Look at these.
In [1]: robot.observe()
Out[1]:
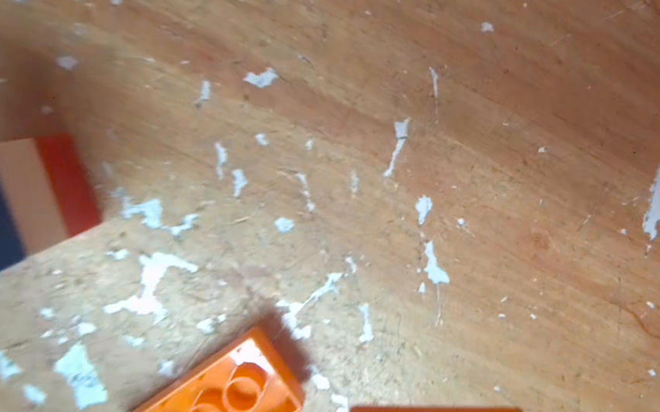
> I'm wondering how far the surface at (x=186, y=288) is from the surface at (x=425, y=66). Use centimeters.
11.6 cm.
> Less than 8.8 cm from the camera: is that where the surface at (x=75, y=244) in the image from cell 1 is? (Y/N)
N.
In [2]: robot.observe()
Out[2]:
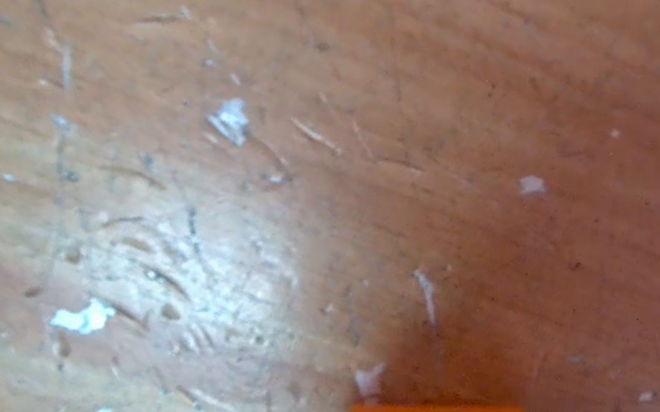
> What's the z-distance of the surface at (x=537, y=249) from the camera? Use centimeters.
8.7 cm.
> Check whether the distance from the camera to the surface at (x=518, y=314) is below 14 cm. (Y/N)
Y.
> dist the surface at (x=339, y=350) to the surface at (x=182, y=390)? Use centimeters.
3.1 cm.
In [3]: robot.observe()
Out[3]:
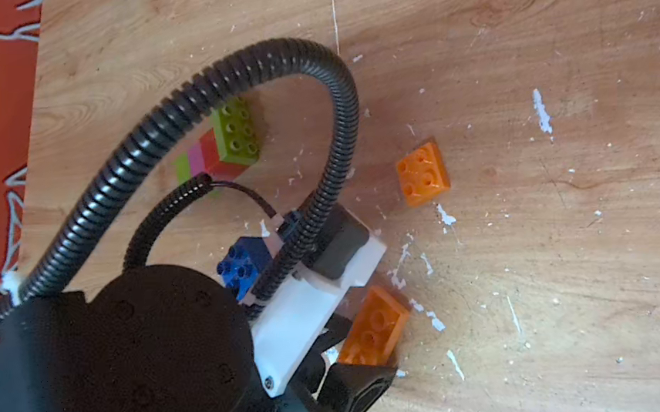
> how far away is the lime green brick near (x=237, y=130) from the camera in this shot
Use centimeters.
46.4 cm.
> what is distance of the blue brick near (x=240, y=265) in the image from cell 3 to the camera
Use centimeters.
37.9 cm.
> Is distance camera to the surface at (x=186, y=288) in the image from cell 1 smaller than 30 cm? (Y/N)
Y.
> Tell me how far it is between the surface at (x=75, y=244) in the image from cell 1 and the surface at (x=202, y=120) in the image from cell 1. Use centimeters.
6.2 cm.
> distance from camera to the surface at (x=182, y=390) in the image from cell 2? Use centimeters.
10.8 cm.
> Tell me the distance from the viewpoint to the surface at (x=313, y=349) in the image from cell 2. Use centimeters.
10.1 cm.
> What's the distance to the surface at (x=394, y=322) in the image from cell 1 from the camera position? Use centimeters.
20.2 cm.
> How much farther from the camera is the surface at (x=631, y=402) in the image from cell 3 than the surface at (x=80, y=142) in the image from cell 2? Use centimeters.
15.8 cm.
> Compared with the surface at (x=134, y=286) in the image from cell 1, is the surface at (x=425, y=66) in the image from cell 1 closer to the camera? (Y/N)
Y.
